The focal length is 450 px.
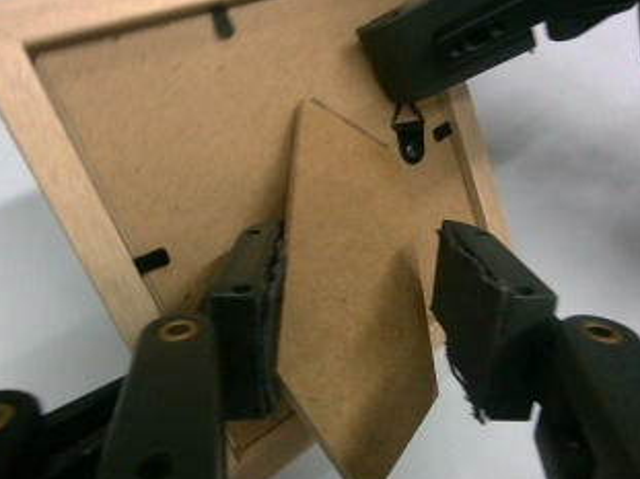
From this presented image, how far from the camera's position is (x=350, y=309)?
8.7cm

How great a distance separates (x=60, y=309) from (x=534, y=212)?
0.199m

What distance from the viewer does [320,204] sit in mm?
96

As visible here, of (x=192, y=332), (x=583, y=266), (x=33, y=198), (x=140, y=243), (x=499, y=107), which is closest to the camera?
(x=192, y=332)

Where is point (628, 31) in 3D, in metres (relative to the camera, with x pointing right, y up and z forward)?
(0.220, 0.149, 0.317)

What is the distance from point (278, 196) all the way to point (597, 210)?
0.173 metres

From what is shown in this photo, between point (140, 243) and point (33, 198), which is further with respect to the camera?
point (33, 198)

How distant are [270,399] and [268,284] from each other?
19mm

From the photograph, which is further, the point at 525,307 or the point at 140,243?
the point at 140,243

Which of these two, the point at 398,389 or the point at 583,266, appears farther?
the point at 583,266

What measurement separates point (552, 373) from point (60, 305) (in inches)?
5.89

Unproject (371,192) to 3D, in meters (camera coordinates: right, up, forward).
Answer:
(0.012, 0.011, 0.106)

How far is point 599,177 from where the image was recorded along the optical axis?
22.7 centimetres

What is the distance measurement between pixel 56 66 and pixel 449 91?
0.359 ft

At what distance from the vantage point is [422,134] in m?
0.141

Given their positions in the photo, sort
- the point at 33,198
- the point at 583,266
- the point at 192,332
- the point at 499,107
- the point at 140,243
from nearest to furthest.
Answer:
the point at 192,332 → the point at 140,243 → the point at 33,198 → the point at 583,266 → the point at 499,107

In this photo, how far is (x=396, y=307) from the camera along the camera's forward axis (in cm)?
9.3

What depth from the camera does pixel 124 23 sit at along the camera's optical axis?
0.098m

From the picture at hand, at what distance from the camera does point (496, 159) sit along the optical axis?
0.223m

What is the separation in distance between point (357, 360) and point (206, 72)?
7.8 cm

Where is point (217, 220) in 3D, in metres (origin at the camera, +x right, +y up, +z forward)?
(-0.026, 0.005, 0.112)

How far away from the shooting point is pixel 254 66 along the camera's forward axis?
0.382 ft

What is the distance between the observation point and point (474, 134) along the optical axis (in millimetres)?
149
